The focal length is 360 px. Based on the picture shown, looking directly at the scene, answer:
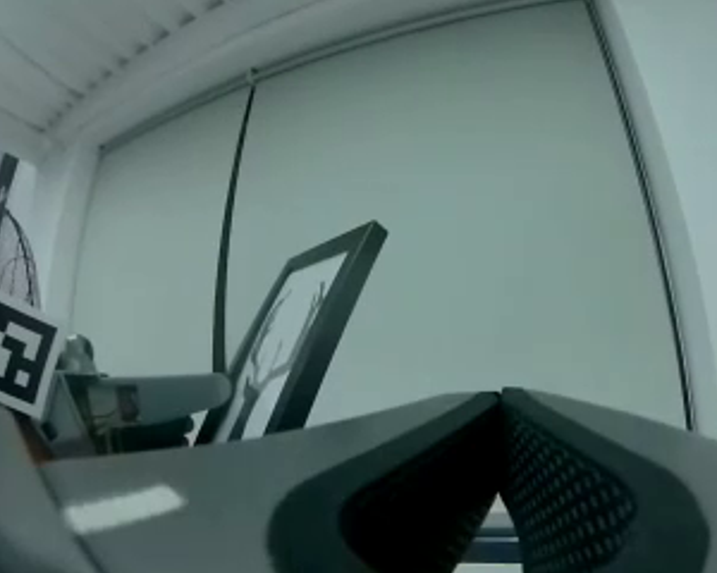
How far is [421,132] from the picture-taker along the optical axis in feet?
4.109

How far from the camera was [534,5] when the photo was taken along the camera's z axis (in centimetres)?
107.3

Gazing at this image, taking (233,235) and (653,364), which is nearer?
(653,364)

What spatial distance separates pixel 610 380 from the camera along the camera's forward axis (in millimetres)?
839

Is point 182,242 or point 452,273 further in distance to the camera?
point 182,242

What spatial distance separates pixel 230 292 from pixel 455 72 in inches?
51.23

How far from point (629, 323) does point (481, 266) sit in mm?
480

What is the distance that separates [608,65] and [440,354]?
46.11 inches

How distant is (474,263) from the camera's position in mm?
1088

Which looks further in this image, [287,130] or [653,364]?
[287,130]

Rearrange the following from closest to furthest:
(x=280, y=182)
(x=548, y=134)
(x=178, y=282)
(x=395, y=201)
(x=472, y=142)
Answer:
(x=548, y=134) → (x=472, y=142) → (x=395, y=201) → (x=280, y=182) → (x=178, y=282)

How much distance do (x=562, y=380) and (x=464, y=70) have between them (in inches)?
46.29

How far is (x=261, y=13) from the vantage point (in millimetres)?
1572

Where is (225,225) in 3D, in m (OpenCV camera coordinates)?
(-0.615, -0.262, 1.728)

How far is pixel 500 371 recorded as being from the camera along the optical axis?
3.313 ft

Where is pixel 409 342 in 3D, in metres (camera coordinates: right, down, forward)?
(0.157, 0.181, 1.174)

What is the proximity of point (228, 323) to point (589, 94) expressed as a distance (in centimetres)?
168.4

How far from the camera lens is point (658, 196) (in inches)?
30.18

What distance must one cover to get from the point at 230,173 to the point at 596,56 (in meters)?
1.704

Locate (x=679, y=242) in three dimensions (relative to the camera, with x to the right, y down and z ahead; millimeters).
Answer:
(798, -84, 667)

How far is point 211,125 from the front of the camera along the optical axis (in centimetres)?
196.6

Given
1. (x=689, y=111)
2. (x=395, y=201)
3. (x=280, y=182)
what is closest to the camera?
(x=689, y=111)

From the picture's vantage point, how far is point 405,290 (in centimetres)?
120.4
